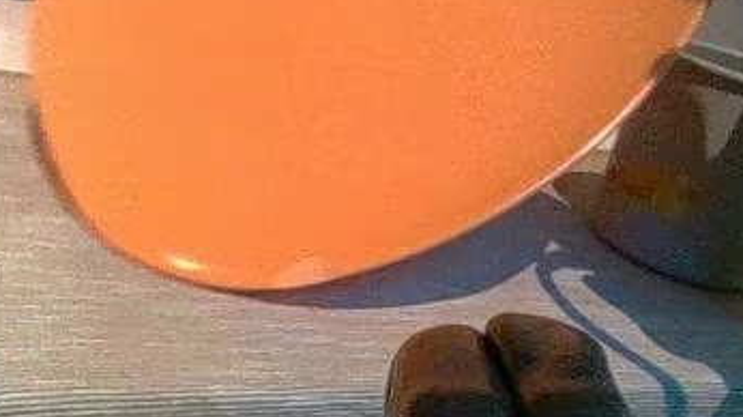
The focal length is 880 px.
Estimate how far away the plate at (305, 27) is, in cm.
28.5
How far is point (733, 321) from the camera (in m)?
0.315
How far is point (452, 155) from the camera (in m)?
0.258
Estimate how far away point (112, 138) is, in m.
0.274
